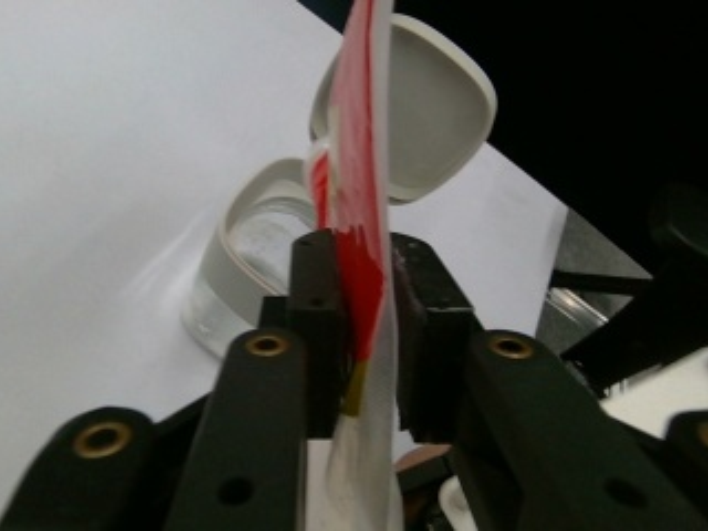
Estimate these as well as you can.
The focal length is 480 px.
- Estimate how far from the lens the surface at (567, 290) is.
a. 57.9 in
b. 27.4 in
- a.
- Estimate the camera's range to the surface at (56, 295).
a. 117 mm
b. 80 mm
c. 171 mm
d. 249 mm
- d.
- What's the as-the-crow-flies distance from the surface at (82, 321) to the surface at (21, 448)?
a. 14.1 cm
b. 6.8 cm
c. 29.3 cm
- b.
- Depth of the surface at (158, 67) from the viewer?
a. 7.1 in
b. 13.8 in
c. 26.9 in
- b.
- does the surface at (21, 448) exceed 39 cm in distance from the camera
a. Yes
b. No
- b.
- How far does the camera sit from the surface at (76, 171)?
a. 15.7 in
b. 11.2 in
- b.
